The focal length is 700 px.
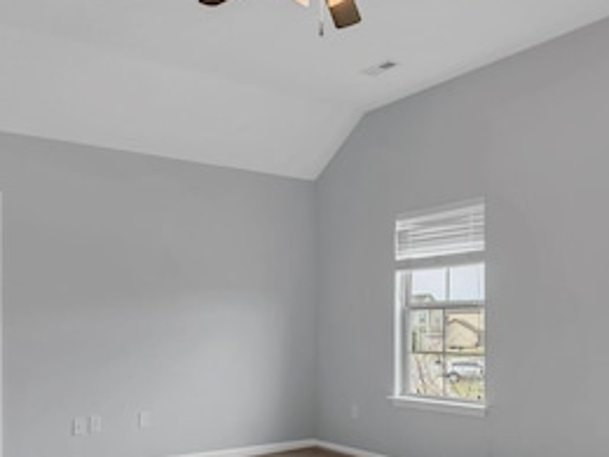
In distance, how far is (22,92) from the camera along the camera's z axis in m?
4.94

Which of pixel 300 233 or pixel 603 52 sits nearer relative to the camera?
pixel 603 52

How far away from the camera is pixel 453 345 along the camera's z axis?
5.32 meters

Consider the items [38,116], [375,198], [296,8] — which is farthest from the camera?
[375,198]

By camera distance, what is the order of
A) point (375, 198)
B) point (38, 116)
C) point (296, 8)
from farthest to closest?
point (375, 198) > point (38, 116) > point (296, 8)

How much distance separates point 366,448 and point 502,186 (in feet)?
8.17

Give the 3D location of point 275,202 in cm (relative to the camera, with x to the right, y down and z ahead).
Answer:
(-27, -21, 646)

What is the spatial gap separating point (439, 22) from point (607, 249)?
5.56 feet

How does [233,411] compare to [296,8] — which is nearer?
[296,8]

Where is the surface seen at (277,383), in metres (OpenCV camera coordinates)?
(-0.25, 1.42, 6.27)

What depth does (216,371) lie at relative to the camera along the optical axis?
5.92 metres

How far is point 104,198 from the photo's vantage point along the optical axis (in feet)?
18.2

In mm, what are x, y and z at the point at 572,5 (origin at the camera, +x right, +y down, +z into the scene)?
(1519, -1237, 4225)

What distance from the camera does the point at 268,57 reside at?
5046 mm

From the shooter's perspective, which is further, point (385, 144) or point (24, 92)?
point (385, 144)

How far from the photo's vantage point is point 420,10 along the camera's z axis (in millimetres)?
4269

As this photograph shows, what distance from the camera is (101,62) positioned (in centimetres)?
497

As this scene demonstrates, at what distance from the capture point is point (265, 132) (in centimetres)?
608

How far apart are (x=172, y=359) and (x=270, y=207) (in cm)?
165

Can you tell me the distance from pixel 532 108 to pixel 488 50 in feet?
1.61

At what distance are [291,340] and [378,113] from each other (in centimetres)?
214

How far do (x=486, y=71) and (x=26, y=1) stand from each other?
9.89ft

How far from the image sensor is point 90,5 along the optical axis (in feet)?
13.8
